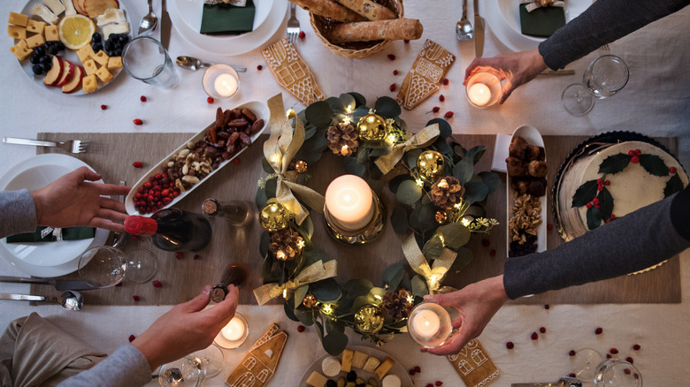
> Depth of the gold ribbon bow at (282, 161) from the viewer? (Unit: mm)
About 968 mm.
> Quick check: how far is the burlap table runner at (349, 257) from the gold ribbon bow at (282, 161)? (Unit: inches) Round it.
9 in
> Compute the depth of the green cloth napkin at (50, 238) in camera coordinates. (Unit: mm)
I'd estimate 1077 mm.
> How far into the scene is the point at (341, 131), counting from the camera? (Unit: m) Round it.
I'd estimate 0.96 m.
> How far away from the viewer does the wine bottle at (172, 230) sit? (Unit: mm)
Roughly 995 mm.
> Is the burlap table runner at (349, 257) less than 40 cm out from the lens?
No
